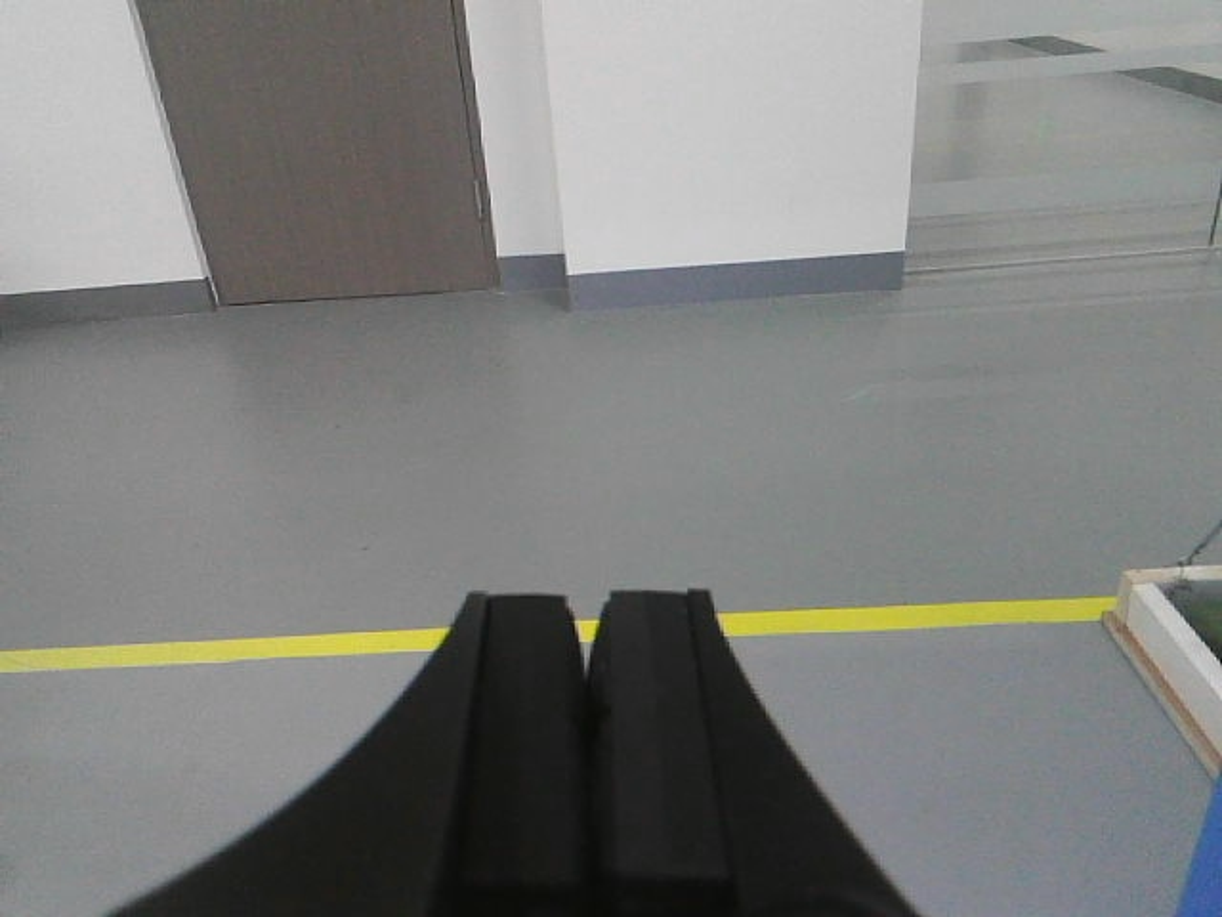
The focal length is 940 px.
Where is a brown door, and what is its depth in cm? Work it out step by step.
Pixel: (327, 144)
Edges: (177, 153), (480, 136)
Size in pixels = √((480 - 177)² + (153 - 136)²) = 303 px
Physical size ≈ 89.4 cm
Depth = focal length × physical size / size in pixels = 940 × 89.4 / 303 = 277.3 cm
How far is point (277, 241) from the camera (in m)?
2.902
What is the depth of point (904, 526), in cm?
163.7
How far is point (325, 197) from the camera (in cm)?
283.2
